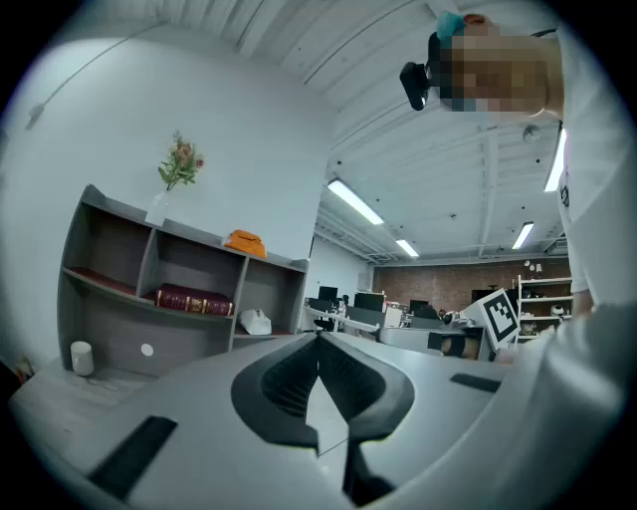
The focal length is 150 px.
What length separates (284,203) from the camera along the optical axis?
0.757 meters

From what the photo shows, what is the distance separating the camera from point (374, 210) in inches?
87.32

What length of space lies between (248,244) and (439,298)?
5.137 meters

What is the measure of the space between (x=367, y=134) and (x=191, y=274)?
2032 mm

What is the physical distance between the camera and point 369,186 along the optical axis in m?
2.240

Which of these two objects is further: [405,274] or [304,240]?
[405,274]

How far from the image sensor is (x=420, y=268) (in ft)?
14.095

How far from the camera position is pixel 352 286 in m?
4.782

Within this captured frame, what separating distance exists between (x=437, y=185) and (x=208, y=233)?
2.757 m

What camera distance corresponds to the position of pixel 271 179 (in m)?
0.715

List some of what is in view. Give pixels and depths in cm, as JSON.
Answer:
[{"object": "book", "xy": [194, 299], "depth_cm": 34.3}]

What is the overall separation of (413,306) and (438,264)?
66.13 inches

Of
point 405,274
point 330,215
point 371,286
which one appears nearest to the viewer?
point 330,215

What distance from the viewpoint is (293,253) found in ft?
2.543

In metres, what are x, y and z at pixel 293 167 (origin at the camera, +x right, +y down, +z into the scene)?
(-0.157, -0.522, 0.809)

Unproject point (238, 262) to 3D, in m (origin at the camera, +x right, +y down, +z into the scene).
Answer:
(-0.340, 0.028, 0.583)

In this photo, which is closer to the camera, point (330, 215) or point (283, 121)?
point (283, 121)

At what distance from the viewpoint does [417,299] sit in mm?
4085
